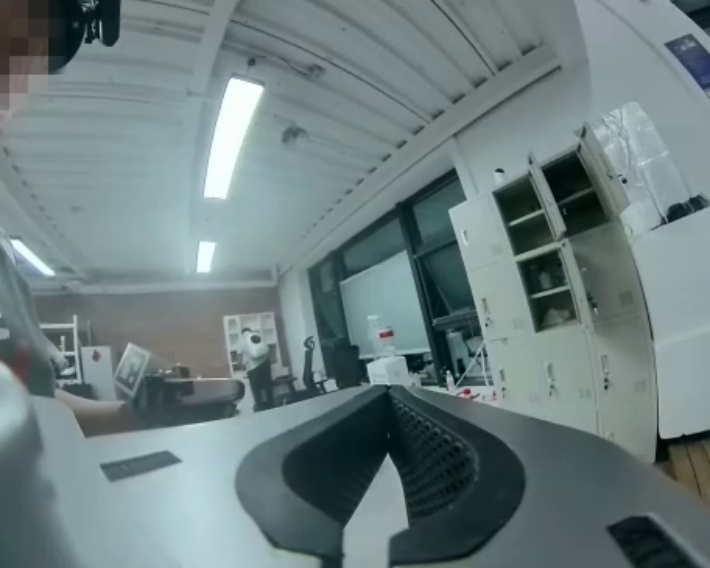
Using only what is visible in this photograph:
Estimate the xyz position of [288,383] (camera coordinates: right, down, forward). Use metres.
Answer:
(-0.923, 1.357, 3.118)

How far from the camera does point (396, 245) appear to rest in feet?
9.816

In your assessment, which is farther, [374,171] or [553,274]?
[374,171]

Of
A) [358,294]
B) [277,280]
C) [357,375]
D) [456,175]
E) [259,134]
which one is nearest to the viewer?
[259,134]

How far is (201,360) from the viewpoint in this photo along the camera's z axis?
4045 millimetres

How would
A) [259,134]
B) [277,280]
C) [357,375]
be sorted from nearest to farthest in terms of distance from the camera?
[259,134] < [357,375] < [277,280]

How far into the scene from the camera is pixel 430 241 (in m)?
2.499

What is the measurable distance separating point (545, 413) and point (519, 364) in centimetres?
33.3

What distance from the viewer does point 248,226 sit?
3.298m

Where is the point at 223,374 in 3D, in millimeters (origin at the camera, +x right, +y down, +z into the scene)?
(-2529, 1716, 4187)

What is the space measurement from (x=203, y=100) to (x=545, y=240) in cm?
253.2

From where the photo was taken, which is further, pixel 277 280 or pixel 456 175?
pixel 277 280

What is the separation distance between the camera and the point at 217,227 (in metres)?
3.115

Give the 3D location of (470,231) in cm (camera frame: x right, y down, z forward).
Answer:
(73.4, -33.6, 135.0)

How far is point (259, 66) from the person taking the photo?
117.5cm

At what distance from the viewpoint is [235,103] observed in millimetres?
1100

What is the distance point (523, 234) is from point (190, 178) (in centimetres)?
299.4

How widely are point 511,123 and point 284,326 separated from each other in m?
5.087

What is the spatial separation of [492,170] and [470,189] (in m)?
0.244

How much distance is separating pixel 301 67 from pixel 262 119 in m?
0.550

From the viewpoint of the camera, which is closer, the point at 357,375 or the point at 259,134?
the point at 259,134

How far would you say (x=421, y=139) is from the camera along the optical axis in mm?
2003

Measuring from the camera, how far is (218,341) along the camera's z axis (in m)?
4.282
